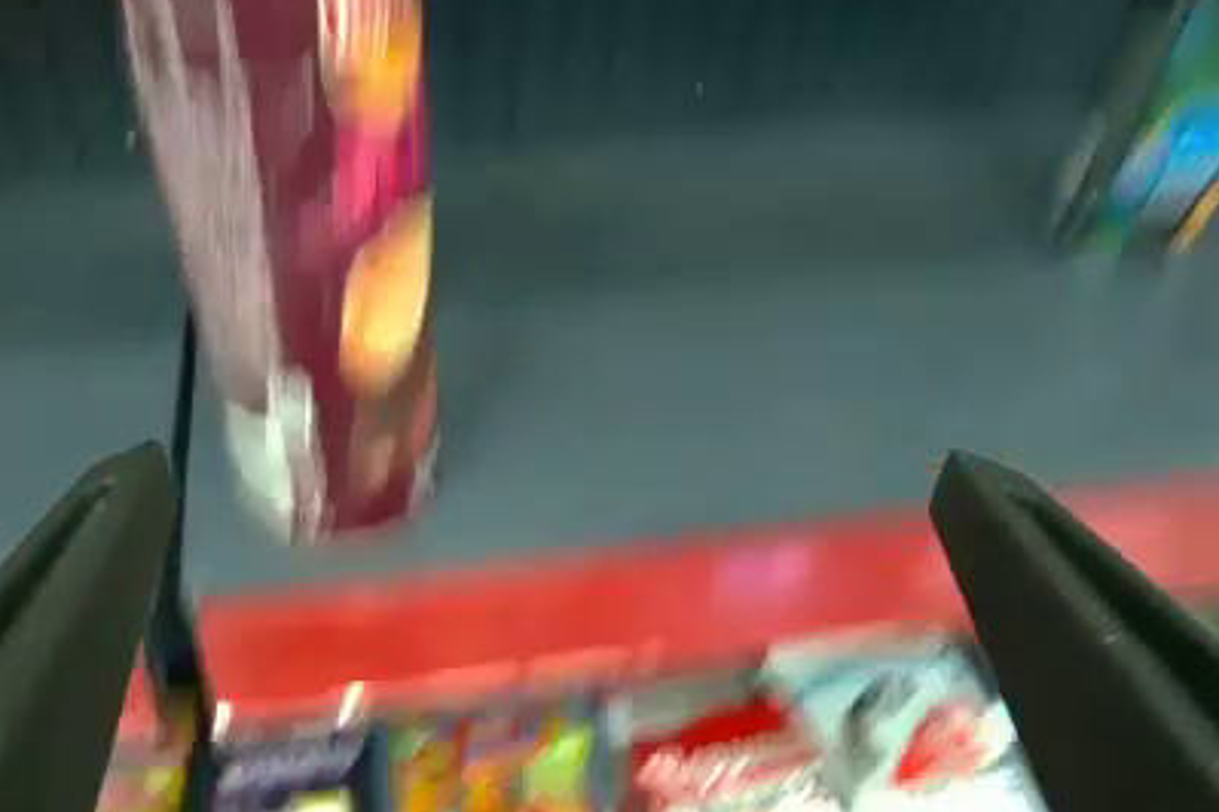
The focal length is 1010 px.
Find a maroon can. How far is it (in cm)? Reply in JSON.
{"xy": [316, 236], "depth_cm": 24.1}
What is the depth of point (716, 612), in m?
0.32
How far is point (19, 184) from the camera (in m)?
0.49
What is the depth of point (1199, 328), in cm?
40.2
